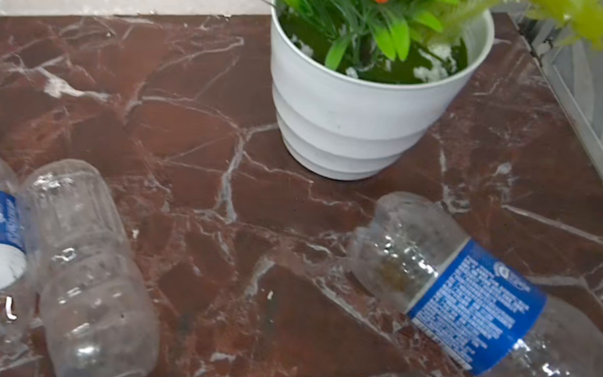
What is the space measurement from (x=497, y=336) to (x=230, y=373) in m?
0.142

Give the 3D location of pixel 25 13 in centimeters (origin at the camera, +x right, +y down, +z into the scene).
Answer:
(-31.0, -18.6, 43.9)

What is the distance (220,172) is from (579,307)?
24.1 centimetres

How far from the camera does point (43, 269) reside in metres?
0.241

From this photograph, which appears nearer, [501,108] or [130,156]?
[130,156]

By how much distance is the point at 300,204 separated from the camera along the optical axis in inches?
13.93

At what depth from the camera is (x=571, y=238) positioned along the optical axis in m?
0.380

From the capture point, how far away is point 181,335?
288 mm

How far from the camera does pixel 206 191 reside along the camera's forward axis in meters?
0.345

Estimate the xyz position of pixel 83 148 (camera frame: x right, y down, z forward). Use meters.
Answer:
(-0.180, -0.029, 0.344)

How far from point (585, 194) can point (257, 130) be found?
0.237 metres

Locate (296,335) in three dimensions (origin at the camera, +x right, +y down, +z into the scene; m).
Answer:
(-0.007, 0.085, 0.306)

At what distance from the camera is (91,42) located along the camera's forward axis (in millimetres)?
407

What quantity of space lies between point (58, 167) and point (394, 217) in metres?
0.209

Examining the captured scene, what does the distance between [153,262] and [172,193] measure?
5.3 centimetres

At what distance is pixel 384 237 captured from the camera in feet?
0.972

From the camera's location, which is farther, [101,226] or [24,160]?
[24,160]

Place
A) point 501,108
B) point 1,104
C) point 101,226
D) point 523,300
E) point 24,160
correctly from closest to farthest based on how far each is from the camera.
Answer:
point 101,226 < point 523,300 < point 24,160 < point 1,104 < point 501,108

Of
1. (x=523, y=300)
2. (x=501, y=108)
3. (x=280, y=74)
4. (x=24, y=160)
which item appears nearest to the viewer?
(x=523, y=300)

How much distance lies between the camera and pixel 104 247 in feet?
0.815

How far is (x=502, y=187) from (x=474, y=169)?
2.1 centimetres

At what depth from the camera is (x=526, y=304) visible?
279 millimetres
